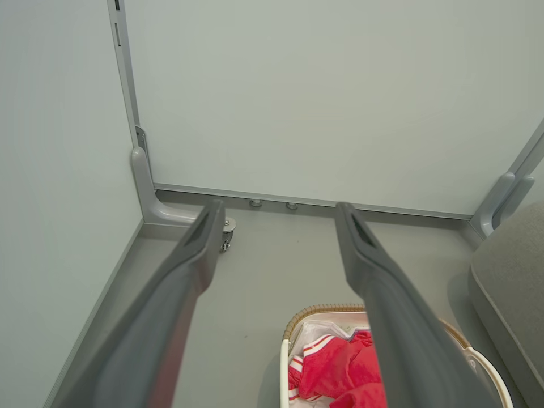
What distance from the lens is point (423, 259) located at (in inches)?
30.46

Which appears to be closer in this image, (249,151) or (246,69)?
(246,69)

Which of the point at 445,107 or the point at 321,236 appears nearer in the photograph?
the point at 445,107

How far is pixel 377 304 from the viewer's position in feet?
0.238

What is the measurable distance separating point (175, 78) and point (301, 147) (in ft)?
1.067

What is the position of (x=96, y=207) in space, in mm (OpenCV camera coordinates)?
(-281, 6, 437)

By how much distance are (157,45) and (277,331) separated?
0.627 m

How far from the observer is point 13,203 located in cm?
27.6

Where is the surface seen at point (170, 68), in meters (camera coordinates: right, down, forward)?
(-0.210, -0.285, 0.560)

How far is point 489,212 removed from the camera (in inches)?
31.75

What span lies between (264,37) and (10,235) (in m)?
0.513

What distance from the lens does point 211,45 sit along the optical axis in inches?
21.04

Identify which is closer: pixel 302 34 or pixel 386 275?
pixel 386 275

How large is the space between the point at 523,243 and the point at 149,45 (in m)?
0.813

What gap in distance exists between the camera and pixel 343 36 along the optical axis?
530mm

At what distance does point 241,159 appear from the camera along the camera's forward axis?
2.301 ft

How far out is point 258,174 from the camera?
2.401 ft

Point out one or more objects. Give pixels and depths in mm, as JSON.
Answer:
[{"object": "clothing", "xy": [344, 374], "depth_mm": 373}]
